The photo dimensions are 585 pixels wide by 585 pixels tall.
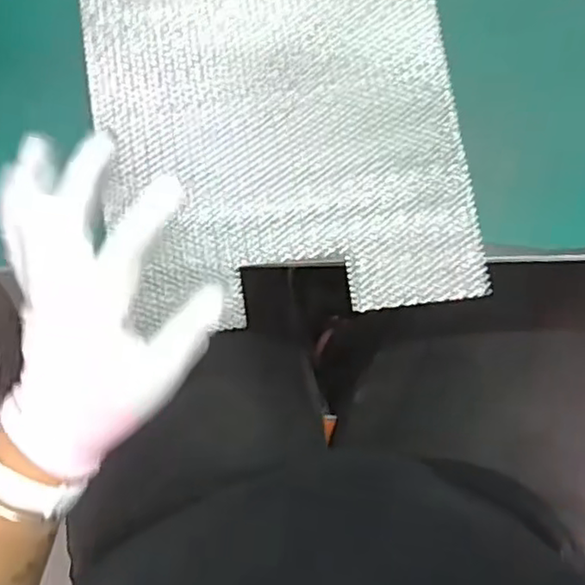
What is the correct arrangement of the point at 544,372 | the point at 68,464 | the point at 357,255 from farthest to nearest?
1. the point at 544,372
2. the point at 357,255
3. the point at 68,464

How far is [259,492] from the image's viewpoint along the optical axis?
355mm

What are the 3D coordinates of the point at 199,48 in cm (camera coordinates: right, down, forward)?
(-6.7, -17.4, 45.7)

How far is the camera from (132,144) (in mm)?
443

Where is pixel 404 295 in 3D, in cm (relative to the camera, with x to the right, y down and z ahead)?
(7.4, 0.2, 44.7)

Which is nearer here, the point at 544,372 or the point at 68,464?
the point at 68,464

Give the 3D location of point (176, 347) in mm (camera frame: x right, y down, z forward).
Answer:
(-64, 30, 351)

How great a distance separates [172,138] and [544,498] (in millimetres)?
419

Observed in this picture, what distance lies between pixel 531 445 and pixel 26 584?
16.51 inches

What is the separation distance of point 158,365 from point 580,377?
42.5 cm

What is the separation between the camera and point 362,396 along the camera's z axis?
0.648 meters

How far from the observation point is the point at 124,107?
0.445 metres

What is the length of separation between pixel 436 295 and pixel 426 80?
0.149 metres

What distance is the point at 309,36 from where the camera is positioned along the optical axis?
46.0cm

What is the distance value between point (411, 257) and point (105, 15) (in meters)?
0.275

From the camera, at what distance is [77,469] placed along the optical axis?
34.5 cm

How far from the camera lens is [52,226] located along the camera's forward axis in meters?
0.312

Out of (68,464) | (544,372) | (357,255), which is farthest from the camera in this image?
(544,372)

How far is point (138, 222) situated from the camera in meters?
0.316

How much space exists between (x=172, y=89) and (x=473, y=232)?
0.228m

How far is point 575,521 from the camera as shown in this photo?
57.1cm

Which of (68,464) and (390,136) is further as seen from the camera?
(390,136)
